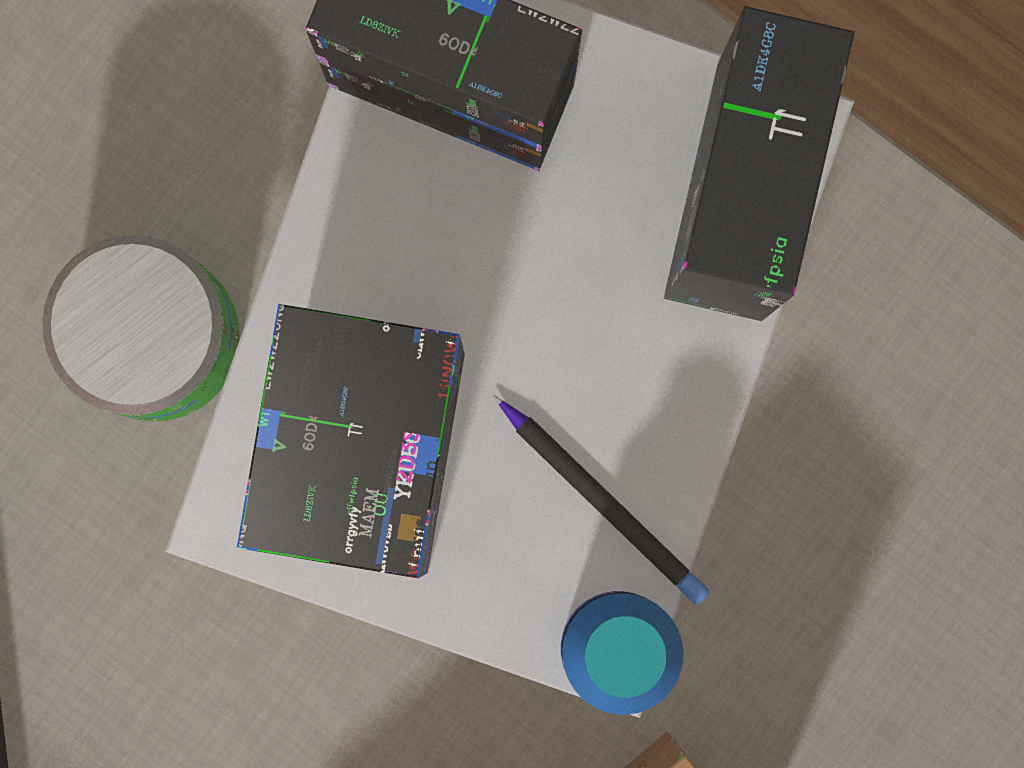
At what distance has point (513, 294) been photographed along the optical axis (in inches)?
59.49

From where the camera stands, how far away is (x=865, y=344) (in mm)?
1677

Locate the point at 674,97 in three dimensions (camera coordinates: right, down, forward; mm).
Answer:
(64, -113, 1514)

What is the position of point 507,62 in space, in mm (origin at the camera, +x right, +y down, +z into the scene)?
(-2, -112, 1338)

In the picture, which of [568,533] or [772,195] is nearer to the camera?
[772,195]

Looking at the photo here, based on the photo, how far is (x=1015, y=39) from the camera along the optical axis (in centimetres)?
243.2

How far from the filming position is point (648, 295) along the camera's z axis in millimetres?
1511

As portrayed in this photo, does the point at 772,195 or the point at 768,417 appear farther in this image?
the point at 768,417

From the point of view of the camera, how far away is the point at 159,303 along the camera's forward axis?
5.143ft

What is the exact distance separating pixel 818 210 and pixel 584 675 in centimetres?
33.0

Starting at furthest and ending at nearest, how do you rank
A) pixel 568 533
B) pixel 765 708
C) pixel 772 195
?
1. pixel 765 708
2. pixel 568 533
3. pixel 772 195

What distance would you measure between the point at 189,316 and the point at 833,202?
0.30 meters

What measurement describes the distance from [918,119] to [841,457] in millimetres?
789

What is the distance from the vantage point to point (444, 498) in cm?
150.8

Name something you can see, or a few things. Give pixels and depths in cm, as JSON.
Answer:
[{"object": "box", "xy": [352, 441], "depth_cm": 134.5}]

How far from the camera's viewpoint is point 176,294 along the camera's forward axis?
1568 mm

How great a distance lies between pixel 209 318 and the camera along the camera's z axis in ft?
5.14

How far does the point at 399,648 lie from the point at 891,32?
88.1 centimetres
